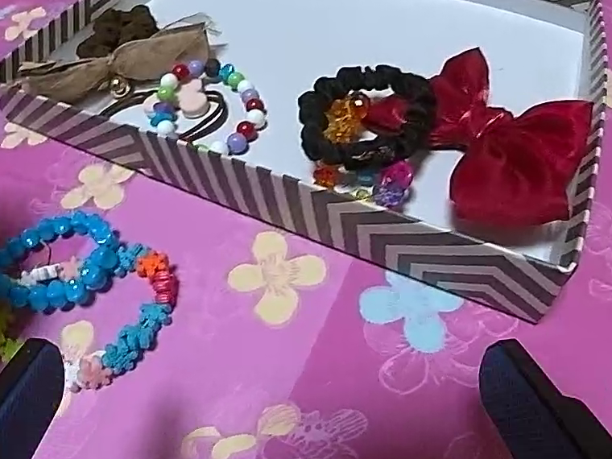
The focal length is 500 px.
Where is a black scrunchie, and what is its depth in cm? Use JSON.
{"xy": [378, 152], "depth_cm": 19.4}
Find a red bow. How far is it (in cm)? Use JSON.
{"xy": [511, 178], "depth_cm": 17.2}
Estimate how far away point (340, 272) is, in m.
0.187
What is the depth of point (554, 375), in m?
0.144
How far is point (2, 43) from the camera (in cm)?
38.1
